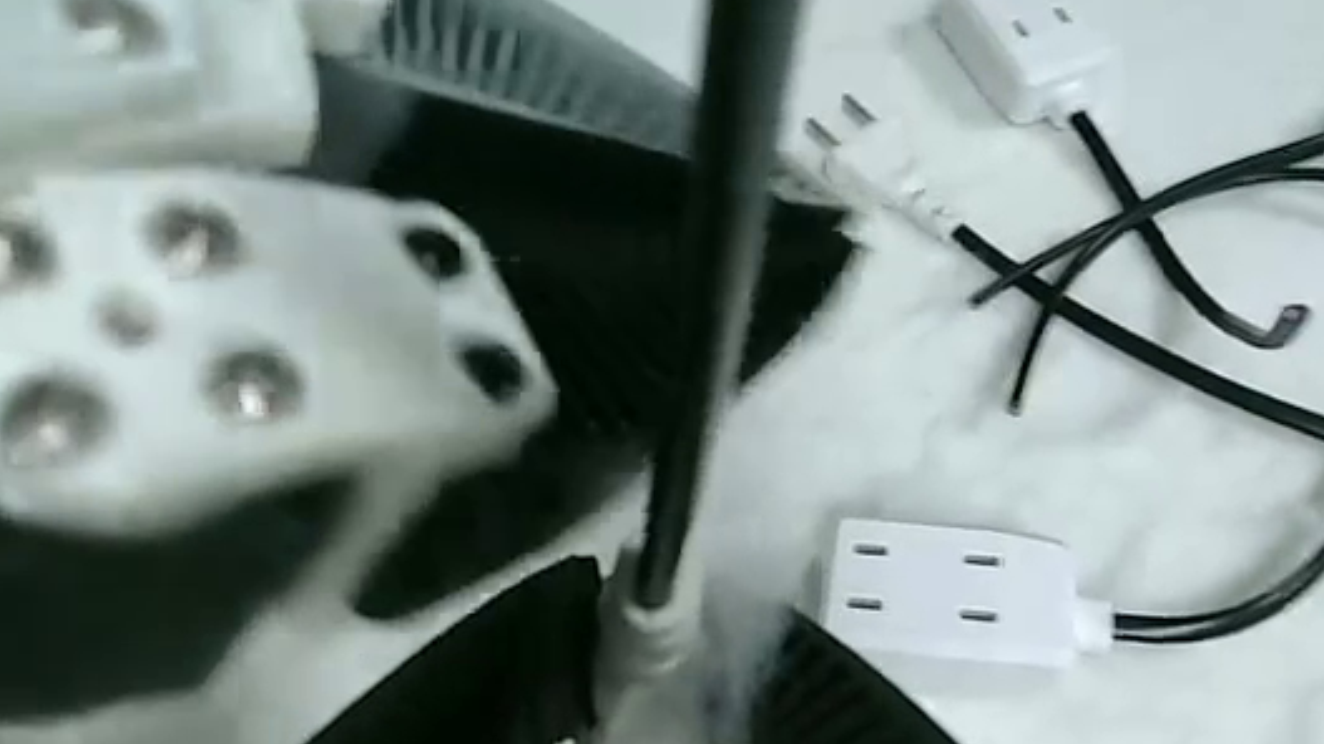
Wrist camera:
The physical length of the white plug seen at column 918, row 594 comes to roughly 57 mm.
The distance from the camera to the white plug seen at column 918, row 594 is 235 mm.
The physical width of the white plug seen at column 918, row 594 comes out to 28 mm.
